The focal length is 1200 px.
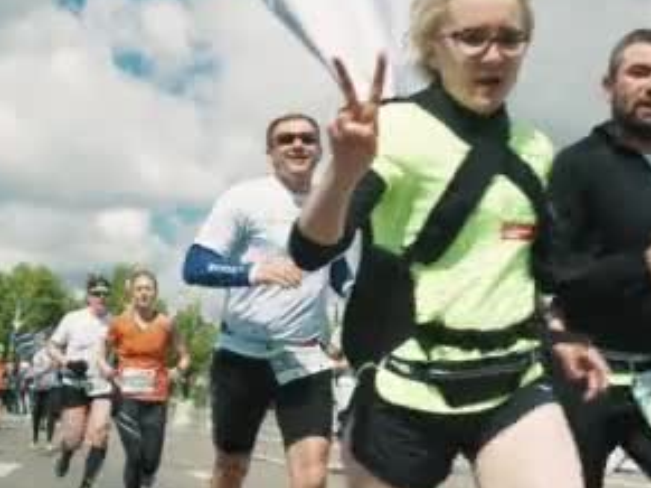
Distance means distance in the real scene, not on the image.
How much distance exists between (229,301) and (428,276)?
8.44 feet

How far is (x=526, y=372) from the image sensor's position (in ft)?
9.03

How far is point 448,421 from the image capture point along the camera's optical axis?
269 centimetres

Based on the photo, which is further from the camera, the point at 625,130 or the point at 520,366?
the point at 625,130

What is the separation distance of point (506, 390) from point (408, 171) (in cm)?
54

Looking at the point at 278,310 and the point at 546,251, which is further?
the point at 278,310

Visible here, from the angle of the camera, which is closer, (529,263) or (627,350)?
(529,263)

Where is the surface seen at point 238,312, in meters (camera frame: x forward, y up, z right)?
(5.14, -0.29, -0.37)

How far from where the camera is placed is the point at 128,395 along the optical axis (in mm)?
8859

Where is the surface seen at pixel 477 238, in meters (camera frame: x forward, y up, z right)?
(2.73, 0.01, 0.35)

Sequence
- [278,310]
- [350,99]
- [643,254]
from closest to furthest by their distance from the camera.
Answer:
[350,99], [643,254], [278,310]

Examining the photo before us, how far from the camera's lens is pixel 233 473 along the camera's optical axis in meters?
5.18

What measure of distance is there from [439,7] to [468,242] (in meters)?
0.58

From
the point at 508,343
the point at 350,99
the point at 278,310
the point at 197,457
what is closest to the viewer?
the point at 350,99

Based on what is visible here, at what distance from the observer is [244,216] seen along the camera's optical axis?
5.06m

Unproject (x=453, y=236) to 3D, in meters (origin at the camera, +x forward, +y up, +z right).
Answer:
(2.71, 0.02, 0.29)

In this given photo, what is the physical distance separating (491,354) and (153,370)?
654 centimetres

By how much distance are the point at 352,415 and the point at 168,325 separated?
21.7 feet

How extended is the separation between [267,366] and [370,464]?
2345 mm

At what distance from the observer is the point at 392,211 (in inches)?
108

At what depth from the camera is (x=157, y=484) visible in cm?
1276

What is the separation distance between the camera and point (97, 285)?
1222 cm

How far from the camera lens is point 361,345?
2.87 metres
